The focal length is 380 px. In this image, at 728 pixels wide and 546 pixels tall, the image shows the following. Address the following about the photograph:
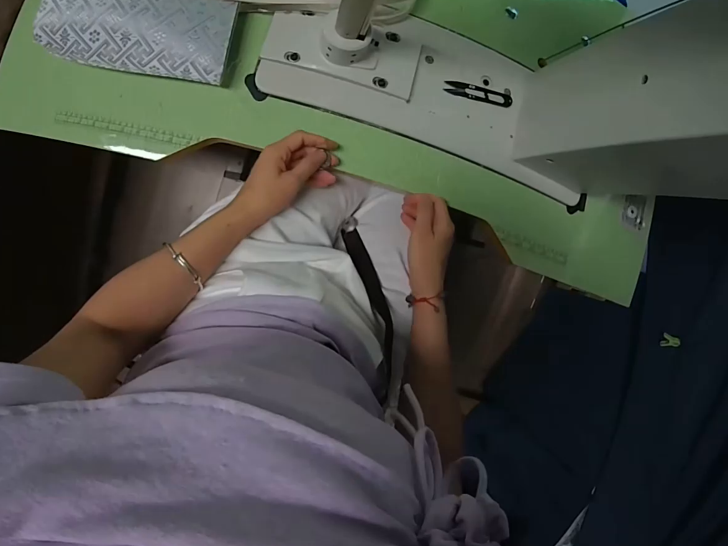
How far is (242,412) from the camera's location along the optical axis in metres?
0.18

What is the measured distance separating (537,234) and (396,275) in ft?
0.77

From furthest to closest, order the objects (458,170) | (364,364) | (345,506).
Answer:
(458,170), (364,364), (345,506)

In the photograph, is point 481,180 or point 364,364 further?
point 481,180

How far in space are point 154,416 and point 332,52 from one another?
42.6 cm

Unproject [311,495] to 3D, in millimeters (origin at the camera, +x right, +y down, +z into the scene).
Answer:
(-22, 112, 168)

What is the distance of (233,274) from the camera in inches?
15.51

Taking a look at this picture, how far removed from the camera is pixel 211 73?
1.262ft

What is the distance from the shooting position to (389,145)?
0.48m

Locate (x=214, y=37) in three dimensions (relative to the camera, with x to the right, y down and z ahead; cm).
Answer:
(-16.7, -28.1, 36.5)

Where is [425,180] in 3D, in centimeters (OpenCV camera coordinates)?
(8.4, -12.2, 49.7)

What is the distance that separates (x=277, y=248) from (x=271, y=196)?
0.07 m

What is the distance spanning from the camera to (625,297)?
1.966 ft

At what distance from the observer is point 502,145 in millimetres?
505

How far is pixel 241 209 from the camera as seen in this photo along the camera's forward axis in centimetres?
39.9

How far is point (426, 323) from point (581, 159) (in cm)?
38.8

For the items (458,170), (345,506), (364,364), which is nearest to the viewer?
(345,506)

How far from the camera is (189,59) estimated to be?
36.7 centimetres

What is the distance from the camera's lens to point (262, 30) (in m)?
0.41

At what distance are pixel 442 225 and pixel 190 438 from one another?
0.38 m

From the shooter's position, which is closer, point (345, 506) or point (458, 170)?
point (345, 506)

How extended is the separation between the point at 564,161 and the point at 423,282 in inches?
12.69
